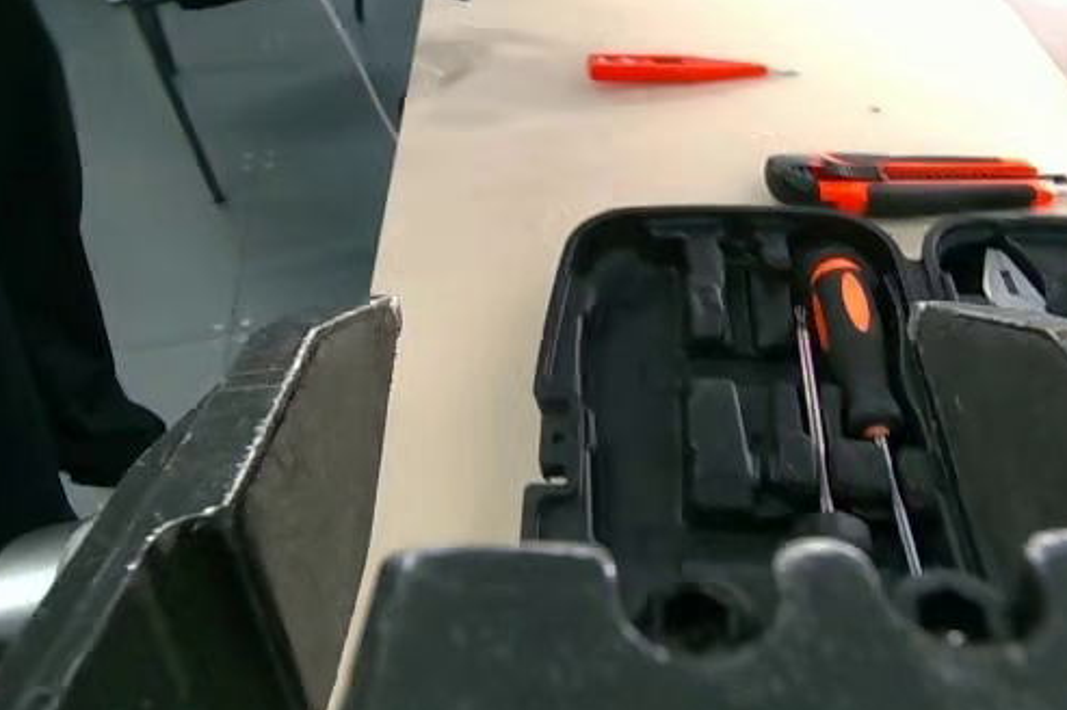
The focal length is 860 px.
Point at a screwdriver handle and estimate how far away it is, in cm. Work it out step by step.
Location: (845, 317)
Endpoints: (822, 350), (884, 337)
Size in pixels = √((884 − 822)² + (350 − 337)²) = 63 px
True size ≈ 2.3 cm
Depth = focal length × true size ÷ size in pixels = 860 × 2.3 ÷ 63 = 31.4 cm
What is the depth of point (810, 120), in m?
0.453
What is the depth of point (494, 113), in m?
0.456
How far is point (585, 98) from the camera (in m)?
0.464
